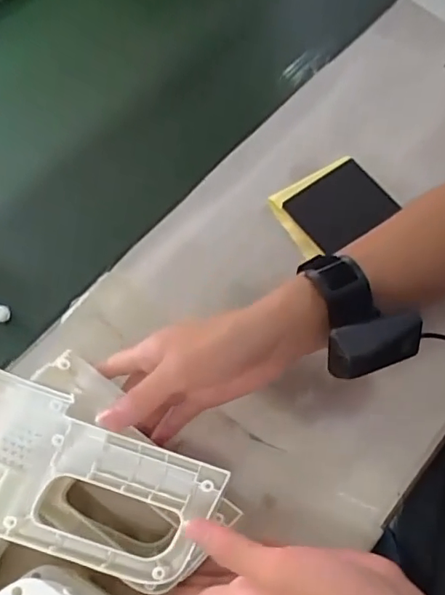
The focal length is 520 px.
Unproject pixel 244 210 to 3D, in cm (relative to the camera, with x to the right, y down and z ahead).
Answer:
(2.9, -8.2, 56.7)

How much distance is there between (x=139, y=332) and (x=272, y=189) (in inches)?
8.41

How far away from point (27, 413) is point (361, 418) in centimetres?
25.6

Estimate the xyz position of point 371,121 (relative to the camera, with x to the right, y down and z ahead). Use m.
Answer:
(0.173, -0.189, 0.617)

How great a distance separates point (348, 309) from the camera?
1.157 feet

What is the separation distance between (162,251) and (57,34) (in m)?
0.500

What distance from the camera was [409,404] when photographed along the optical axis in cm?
41.4

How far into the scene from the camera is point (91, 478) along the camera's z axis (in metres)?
0.346

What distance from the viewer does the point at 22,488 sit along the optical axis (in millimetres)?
368

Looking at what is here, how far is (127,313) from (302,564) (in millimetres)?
298

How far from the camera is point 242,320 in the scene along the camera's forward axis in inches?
13.36

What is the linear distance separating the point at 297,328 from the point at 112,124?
2.371ft

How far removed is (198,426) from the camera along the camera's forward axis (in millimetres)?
438

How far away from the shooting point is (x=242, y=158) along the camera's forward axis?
0.592 metres

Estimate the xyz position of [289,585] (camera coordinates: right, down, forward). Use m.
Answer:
(0.034, 0.148, 0.240)

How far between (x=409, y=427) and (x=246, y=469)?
143 millimetres

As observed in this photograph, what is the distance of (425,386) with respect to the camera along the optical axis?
1.361 ft

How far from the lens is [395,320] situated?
33.8 centimetres
